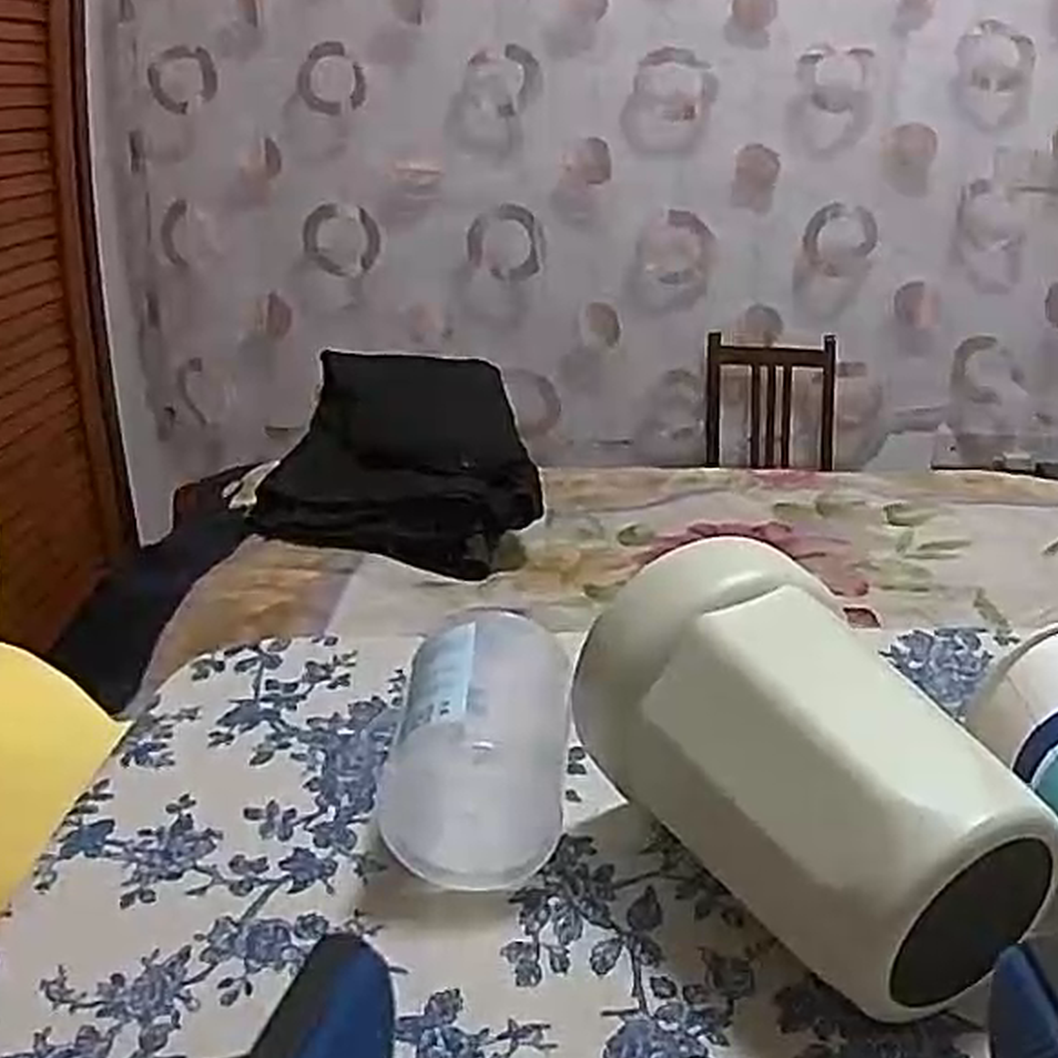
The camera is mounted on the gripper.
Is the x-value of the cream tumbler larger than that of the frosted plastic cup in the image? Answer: yes
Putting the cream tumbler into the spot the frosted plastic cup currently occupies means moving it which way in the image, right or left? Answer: left
